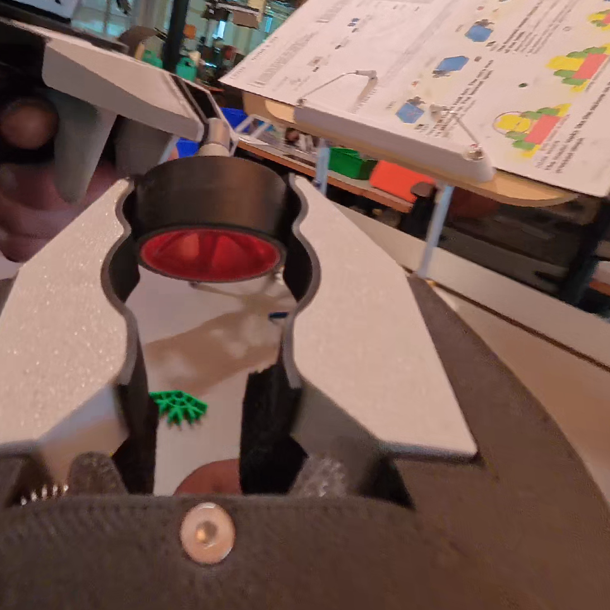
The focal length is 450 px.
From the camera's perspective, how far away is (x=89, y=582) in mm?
48

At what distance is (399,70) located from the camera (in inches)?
19.33

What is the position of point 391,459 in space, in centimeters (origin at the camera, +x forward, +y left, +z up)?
(7.0, -1.0, -2.0)

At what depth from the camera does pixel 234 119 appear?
2449mm

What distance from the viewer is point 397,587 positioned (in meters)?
0.055

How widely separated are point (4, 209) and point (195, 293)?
228mm

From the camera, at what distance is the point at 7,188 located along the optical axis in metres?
0.178

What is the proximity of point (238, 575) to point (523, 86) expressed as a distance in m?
0.503

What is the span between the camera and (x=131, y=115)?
121 millimetres

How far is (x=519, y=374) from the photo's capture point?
48.0 cm

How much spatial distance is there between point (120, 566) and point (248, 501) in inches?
0.60

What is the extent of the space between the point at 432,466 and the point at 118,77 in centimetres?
12.7

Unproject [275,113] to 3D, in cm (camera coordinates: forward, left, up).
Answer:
(50.5, 3.6, 23.2)

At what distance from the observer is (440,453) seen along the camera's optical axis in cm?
7.1

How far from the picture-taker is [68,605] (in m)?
0.046

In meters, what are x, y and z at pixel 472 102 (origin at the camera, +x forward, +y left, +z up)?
(0.448, -0.157, 0.202)
